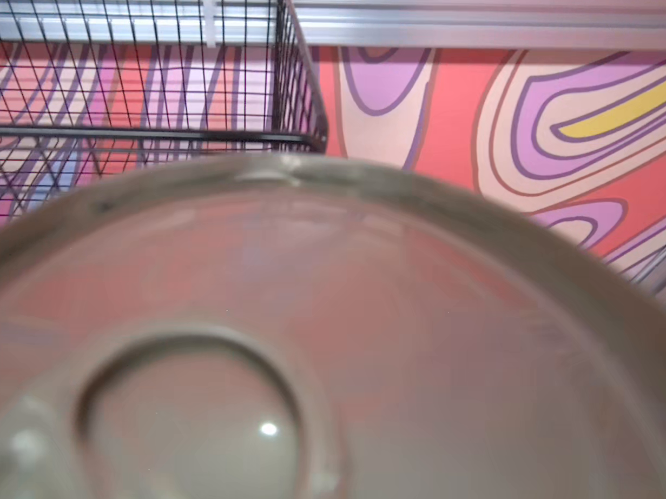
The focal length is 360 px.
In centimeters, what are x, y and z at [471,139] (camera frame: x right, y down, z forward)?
(10.7, -8.3, 33.5)

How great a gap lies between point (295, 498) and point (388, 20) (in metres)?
0.240

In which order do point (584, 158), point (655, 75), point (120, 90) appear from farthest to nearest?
point (584, 158) → point (655, 75) → point (120, 90)

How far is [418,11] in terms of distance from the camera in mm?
238

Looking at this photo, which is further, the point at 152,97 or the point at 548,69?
the point at 548,69

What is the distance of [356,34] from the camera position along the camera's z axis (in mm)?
234

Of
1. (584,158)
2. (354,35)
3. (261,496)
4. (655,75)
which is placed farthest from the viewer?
(584,158)

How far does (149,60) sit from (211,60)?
45mm

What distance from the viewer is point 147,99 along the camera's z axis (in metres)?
0.263

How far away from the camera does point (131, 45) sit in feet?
0.790

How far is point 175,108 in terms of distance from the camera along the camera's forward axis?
0.272m

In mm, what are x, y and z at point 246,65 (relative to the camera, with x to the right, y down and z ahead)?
(-65, -124, 266)

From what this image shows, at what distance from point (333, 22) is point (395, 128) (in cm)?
10.7

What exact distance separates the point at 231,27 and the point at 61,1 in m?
0.092

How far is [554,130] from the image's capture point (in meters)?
0.344

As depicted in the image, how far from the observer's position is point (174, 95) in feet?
0.874

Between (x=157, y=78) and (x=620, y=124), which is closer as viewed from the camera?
(x=157, y=78)

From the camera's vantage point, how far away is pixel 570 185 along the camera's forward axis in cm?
38.1

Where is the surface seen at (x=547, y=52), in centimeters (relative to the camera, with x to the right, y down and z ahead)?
(14.3, -12.7, 30.3)

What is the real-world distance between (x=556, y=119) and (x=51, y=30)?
362mm

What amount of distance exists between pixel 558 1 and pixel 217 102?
8.59 inches

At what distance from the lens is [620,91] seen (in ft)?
1.090

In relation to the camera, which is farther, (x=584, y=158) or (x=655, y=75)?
(x=584, y=158)
